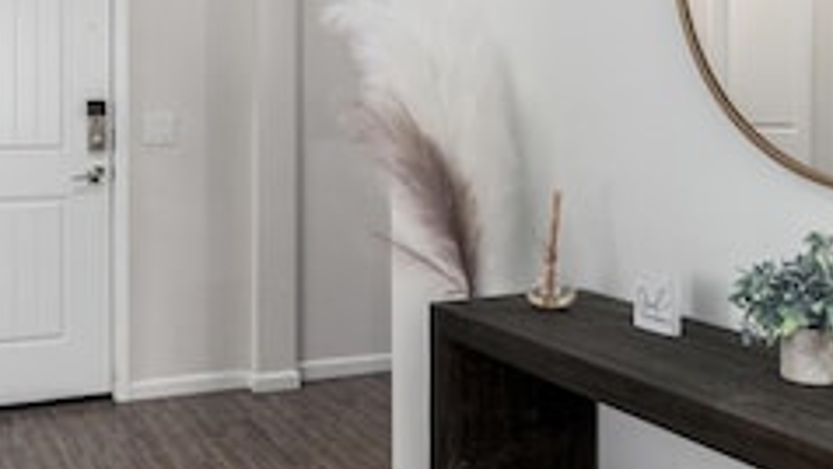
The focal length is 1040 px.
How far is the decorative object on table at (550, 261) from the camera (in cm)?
209.4
